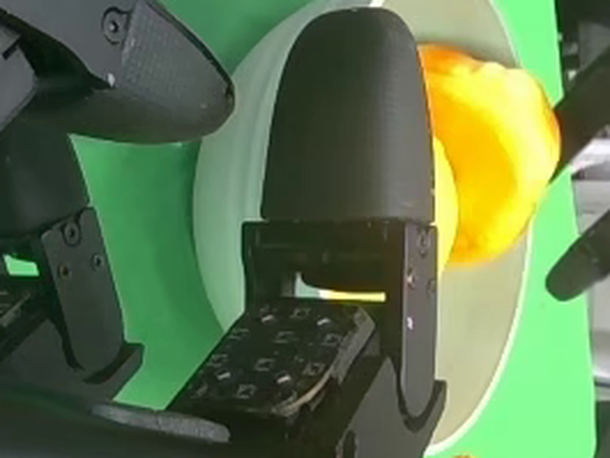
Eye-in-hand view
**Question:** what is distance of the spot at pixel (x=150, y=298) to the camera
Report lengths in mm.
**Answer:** 339 mm.

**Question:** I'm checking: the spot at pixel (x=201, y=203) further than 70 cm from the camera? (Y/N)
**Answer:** N.

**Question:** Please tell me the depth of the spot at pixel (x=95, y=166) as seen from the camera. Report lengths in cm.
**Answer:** 32.8 cm.

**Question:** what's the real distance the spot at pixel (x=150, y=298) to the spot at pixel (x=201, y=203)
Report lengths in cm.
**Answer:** 4.1 cm.

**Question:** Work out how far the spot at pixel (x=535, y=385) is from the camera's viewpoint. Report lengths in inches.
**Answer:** 29.1 in.

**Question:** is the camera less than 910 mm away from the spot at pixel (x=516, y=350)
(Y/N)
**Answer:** Y.

